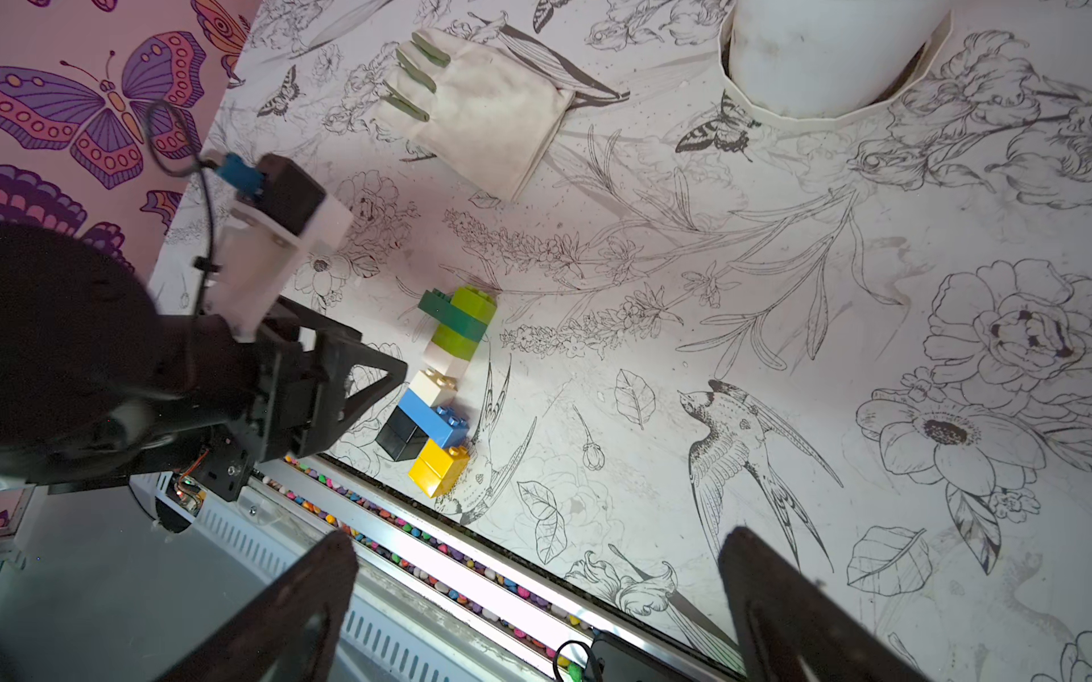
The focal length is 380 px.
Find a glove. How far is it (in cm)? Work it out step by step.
Pixel: (468, 103)
Opposite edges: (439, 157), (498, 51)
Size in the image = √((498 - 439)² + (157 - 51)²) = 121 px
True size ≈ 13.1 cm
Distance from the camera = focal length × true size / size in the image = 380 × 13.1 / 121 = 41.1 cm
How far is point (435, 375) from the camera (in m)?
0.37
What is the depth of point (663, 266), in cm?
34.8
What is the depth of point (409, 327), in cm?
42.0
